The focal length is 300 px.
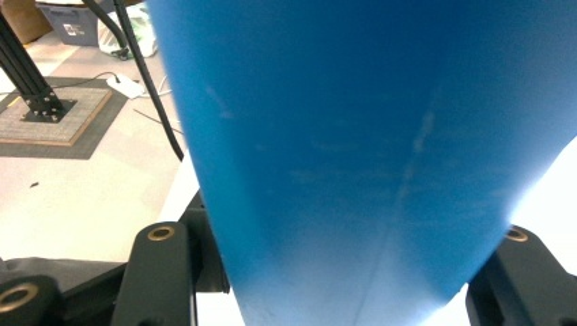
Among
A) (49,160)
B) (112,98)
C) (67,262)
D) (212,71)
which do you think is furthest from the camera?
(112,98)

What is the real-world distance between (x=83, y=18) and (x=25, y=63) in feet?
2.425

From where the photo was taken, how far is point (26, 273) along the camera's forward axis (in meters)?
0.347

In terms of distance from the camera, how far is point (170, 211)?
0.305m

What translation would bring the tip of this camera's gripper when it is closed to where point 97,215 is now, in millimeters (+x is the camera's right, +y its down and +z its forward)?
(-713, 189, 973)

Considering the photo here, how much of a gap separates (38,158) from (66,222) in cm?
41.8

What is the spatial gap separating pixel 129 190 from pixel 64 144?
1.504 ft

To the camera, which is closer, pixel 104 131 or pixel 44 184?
pixel 44 184

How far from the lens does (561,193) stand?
34.0 cm

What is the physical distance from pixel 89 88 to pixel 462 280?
1.969 meters

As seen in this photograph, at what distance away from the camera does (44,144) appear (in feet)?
4.341

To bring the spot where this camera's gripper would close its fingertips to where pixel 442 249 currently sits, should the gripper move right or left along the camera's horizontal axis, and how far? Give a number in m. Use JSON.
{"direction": "right", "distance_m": 0.022}

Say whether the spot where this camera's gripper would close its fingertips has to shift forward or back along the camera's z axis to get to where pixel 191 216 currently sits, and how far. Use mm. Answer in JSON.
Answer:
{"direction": "back", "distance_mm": 34}

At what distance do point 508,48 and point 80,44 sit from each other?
2582 mm

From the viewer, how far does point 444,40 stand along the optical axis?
3.3cm

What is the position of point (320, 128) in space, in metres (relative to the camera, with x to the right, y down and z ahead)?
(0.004, -0.005, 0.040)

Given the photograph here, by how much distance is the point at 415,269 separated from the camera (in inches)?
2.47

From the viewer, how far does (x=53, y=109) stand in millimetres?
1444

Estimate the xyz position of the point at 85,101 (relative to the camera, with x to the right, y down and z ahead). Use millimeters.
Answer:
(-1063, -321, 1537)

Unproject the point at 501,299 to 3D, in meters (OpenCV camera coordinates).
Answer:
(0.044, 0.028, 0.060)

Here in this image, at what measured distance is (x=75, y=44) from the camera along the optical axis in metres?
2.022

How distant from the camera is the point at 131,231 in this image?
104.3 centimetres

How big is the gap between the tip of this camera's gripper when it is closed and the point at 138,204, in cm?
117.5

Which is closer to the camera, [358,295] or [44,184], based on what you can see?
[358,295]

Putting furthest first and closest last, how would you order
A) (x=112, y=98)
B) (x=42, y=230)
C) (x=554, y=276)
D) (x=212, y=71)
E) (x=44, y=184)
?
(x=112, y=98) > (x=44, y=184) > (x=42, y=230) > (x=554, y=276) > (x=212, y=71)

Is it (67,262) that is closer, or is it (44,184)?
(67,262)

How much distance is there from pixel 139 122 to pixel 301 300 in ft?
5.172
